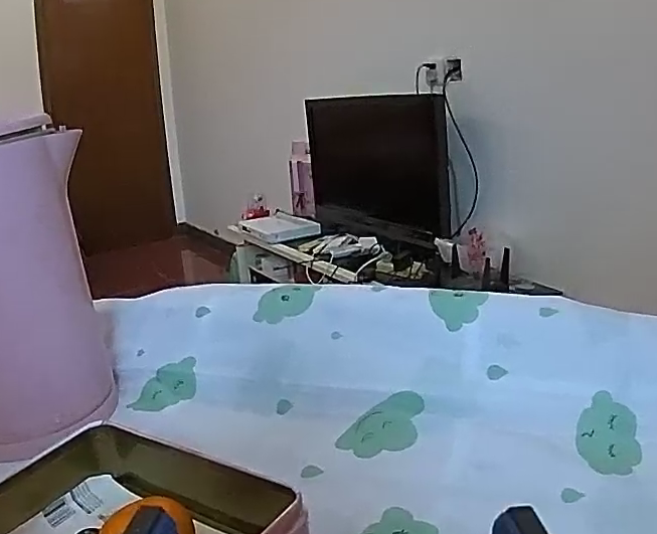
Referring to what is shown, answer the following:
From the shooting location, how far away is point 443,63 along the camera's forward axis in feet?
6.080

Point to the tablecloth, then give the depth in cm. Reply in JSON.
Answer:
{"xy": [526, 369], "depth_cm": 39.4}

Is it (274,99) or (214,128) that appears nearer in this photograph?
(274,99)

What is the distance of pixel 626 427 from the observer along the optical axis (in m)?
0.349

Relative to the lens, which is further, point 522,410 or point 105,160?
point 105,160

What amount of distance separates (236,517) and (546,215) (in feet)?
4.961

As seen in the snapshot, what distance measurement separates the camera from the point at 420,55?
6.440 ft

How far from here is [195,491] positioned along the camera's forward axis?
30.6 cm

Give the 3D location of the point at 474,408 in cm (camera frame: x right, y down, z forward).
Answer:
(9.6, 9.1, 38.8)

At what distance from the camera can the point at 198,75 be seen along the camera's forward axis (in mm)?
3730

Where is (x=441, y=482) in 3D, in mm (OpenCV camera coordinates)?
(64, 120, 330)

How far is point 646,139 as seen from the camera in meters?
1.310

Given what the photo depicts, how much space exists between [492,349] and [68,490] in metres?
0.287

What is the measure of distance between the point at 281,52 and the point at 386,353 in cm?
258.5

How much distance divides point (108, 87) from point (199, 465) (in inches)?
171.37

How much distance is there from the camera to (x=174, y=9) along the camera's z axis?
12.971ft

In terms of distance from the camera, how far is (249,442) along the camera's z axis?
38.8 centimetres

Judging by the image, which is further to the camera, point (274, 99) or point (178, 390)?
point (274, 99)
